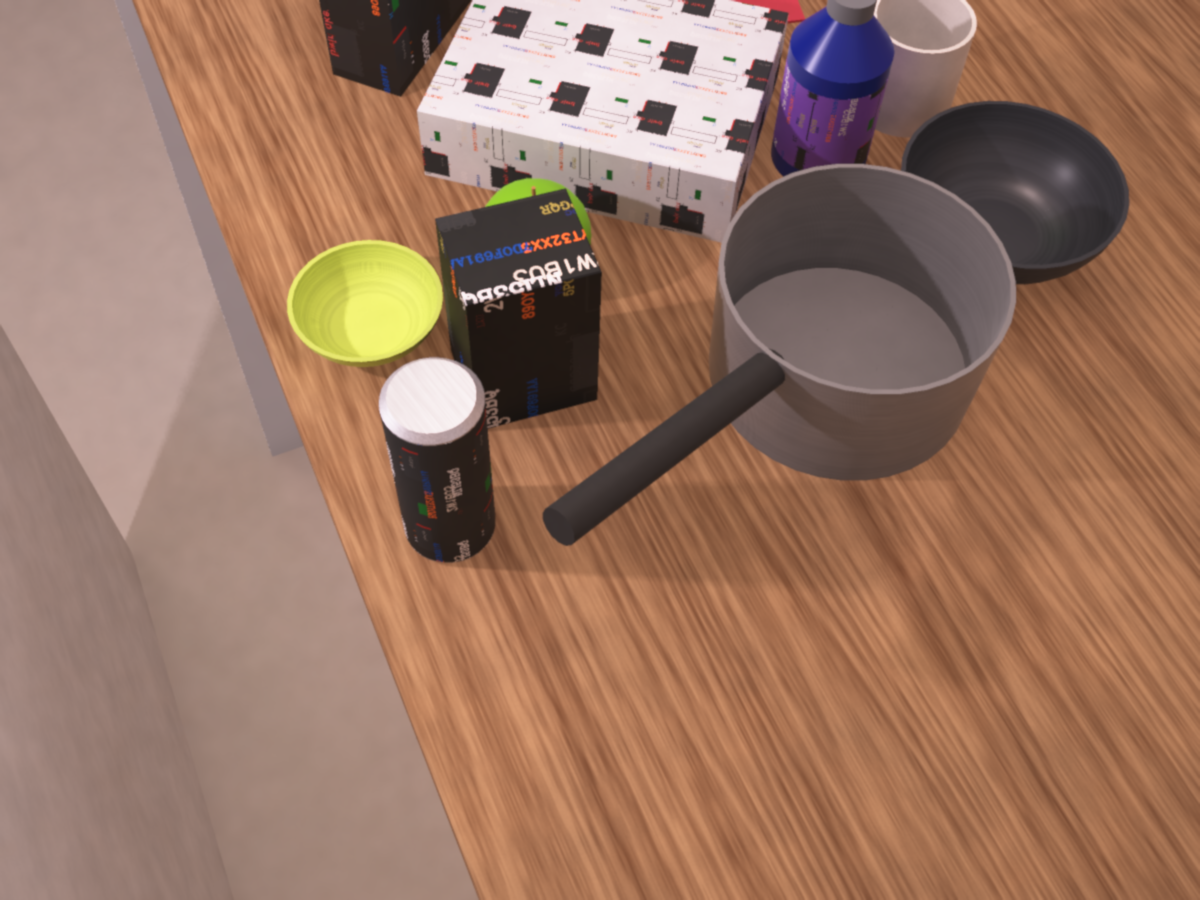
the spot at column 880, row 273 distance to camera (cm) ... 89.1
the spot at column 1056, row 356 distance to camera (cm) ... 86.7
the box seen at column 608, row 103 distance to camera (cm) ... 89.5
the bowl seen at column 1026, row 182 distance to camera (cm) ... 93.3
the pot seen at column 836, row 315 distance to camera (cm) ... 87.6
the can seen at column 440, row 457 distance to camera (cm) ... 67.9
